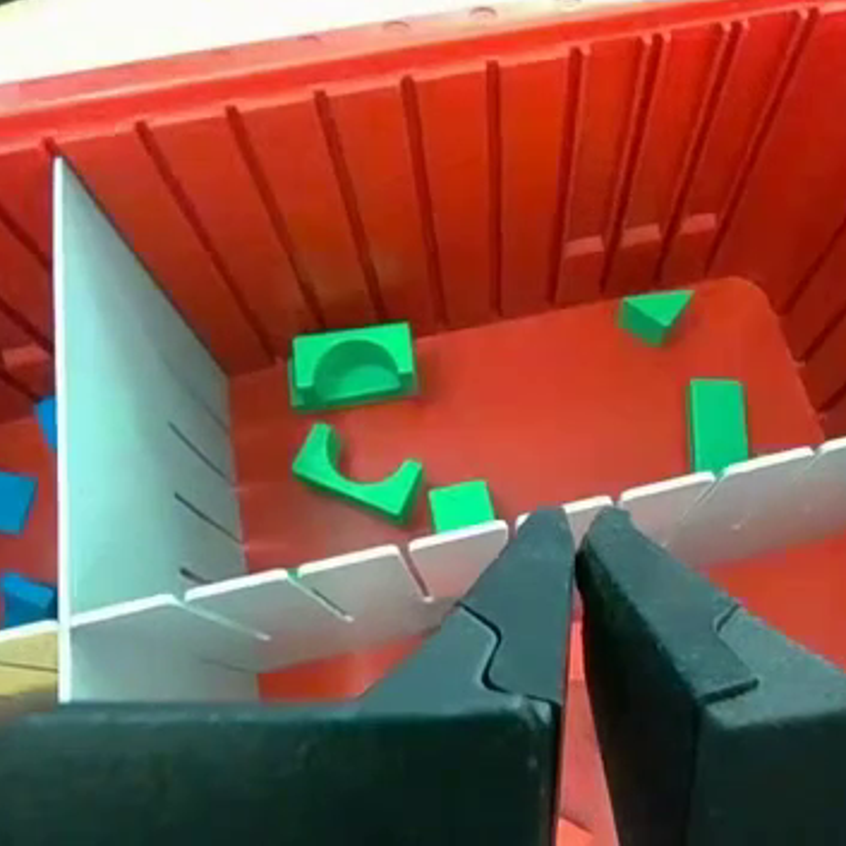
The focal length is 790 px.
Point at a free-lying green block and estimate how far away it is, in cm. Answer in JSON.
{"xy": [461, 502], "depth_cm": 30.4}
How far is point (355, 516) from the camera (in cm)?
31.8
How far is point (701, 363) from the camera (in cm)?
35.4
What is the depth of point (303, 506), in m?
0.32
